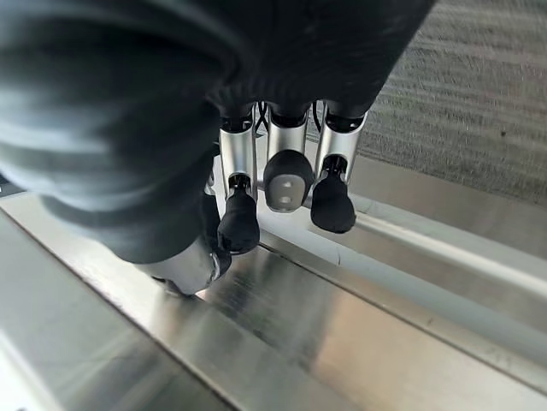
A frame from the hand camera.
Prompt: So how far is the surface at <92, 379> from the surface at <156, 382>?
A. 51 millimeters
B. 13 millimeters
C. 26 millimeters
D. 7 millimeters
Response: C

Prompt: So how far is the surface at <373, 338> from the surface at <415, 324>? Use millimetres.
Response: 22 millimeters

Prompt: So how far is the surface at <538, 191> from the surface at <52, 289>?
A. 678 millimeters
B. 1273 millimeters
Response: A

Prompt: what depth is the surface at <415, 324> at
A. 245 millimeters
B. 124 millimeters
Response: B

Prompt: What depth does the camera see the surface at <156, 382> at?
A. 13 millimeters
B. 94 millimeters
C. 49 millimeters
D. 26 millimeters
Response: B

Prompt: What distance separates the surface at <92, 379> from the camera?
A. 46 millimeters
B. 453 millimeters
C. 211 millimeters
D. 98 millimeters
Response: D

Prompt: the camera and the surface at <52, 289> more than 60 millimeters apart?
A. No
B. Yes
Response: B

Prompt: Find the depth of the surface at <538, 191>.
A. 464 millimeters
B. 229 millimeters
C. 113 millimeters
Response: A

